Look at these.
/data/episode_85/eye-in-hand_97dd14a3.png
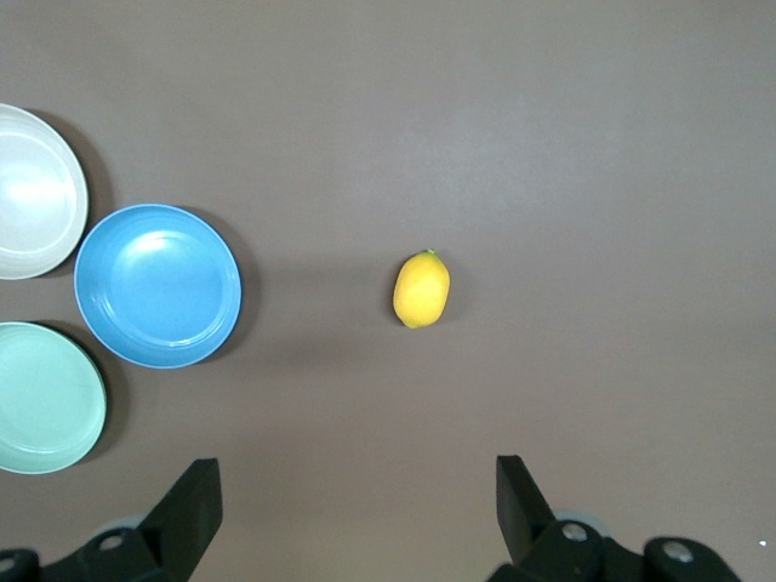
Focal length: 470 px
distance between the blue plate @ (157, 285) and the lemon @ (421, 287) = 32.7 cm.
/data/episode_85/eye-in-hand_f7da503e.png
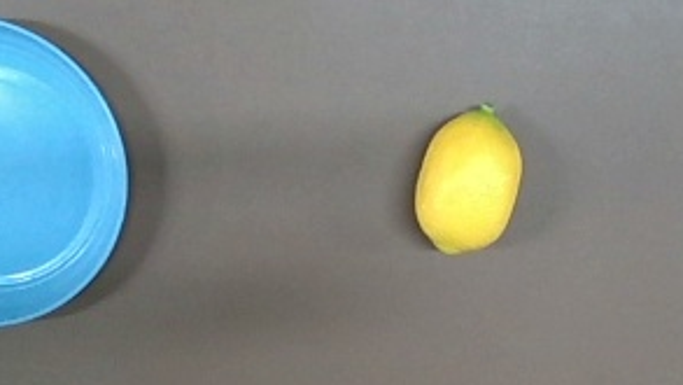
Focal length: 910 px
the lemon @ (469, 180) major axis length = 9.1 cm.
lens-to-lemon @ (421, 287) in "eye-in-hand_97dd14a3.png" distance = 49.9 cm.
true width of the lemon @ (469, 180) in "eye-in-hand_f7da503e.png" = 6.1 cm.
